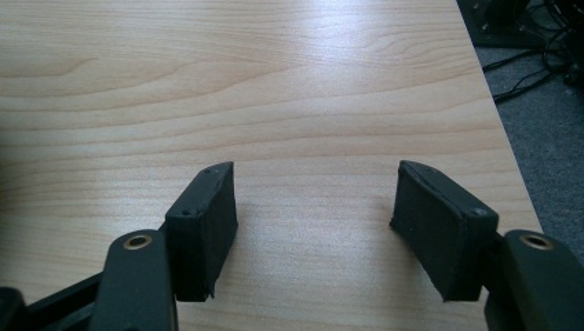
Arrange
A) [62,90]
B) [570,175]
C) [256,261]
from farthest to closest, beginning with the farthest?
1. [570,175]
2. [62,90]
3. [256,261]

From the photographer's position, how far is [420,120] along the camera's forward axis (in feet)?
0.433

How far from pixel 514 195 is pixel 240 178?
0.106 metres

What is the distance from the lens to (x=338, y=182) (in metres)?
0.118

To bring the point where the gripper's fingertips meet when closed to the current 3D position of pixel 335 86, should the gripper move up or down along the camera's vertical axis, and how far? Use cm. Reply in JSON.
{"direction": "up", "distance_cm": 4.4}

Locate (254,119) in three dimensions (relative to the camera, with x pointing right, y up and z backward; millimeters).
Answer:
(-17, 21, -134)

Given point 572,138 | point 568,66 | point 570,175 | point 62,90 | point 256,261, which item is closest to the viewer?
point 256,261

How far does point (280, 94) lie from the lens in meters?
0.142

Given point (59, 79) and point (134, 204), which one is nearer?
point (134, 204)

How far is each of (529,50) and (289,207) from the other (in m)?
1.545

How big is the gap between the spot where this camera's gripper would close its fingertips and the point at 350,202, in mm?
15

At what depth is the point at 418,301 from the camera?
9.5 centimetres

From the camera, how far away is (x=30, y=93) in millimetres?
145

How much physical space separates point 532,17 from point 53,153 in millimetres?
1748

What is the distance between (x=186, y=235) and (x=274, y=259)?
0.145 ft

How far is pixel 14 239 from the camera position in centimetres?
10.8

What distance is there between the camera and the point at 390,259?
0.102 meters

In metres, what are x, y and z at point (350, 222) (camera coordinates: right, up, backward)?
(0.022, -0.021, -0.109)

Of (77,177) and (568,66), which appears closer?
(77,177)

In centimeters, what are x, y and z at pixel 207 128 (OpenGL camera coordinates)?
(-3.7, 1.6, -13.2)

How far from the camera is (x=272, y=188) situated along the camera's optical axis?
117 millimetres

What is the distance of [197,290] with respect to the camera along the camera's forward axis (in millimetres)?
69

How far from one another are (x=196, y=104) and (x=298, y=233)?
78mm

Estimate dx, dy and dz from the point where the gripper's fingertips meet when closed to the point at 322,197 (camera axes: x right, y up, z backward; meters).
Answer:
(0.003, -0.006, -0.002)

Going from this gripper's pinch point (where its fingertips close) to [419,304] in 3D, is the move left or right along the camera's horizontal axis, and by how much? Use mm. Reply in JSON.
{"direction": "right", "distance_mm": 32}

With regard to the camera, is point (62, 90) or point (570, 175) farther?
point (570, 175)

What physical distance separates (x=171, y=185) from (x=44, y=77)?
99 millimetres
